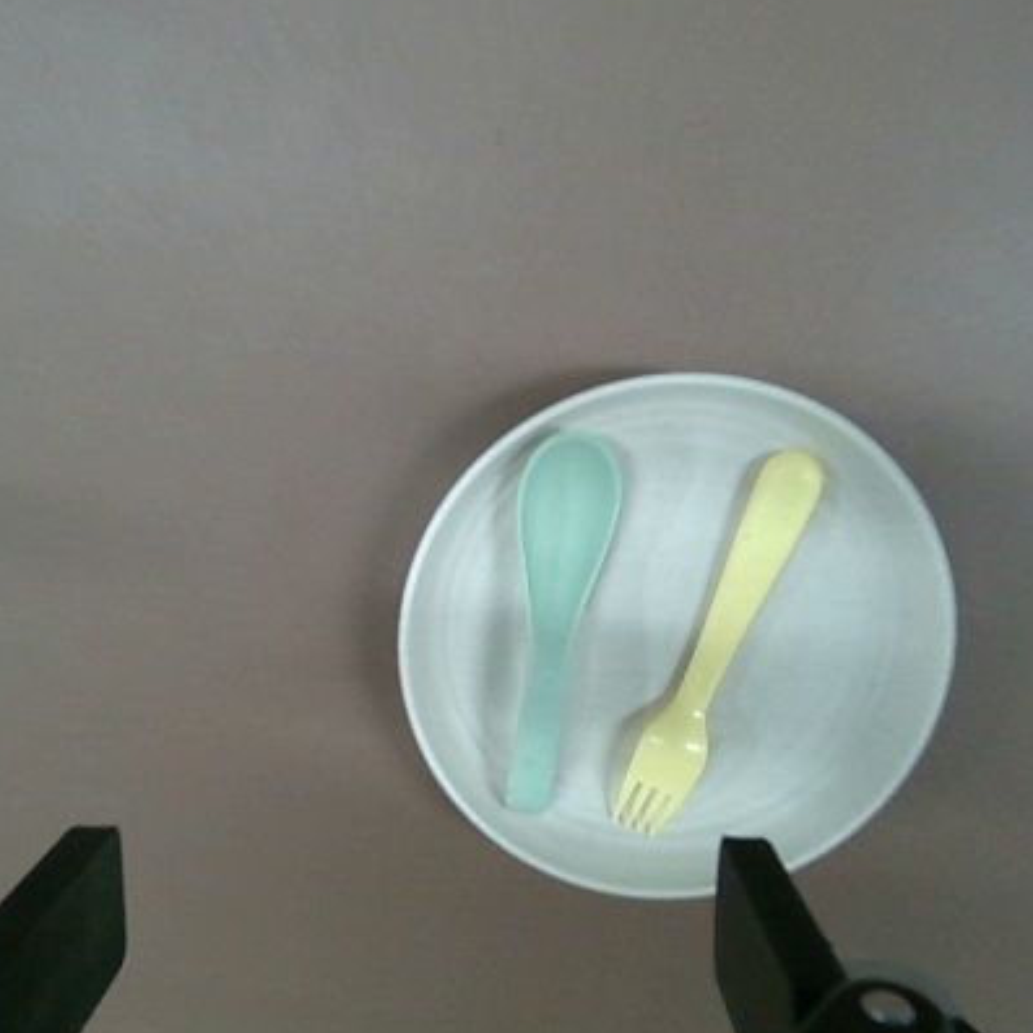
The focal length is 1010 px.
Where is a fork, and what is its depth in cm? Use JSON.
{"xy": [670, 758], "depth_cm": 38.1}
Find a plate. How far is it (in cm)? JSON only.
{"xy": [831, 696], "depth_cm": 38.6}
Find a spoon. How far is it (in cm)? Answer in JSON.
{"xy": [571, 480], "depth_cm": 35.7}
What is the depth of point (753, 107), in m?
0.344
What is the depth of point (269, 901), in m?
0.406
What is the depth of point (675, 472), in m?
0.369
